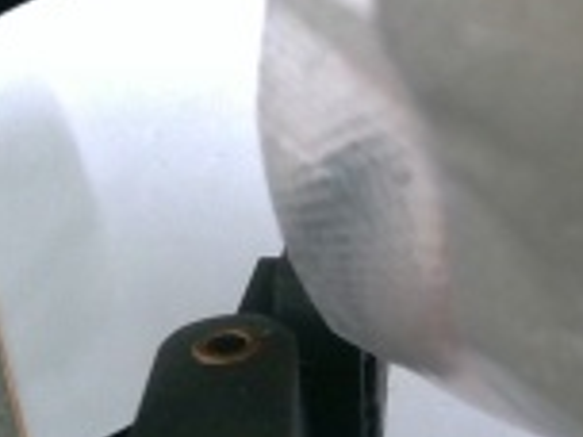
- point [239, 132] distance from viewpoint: 31 centimeters
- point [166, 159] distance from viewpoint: 31 centimeters
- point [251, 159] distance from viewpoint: 30 centimeters
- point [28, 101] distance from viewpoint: 36 centimeters
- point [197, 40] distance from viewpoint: 34 centimeters
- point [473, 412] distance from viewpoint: 21 centimeters
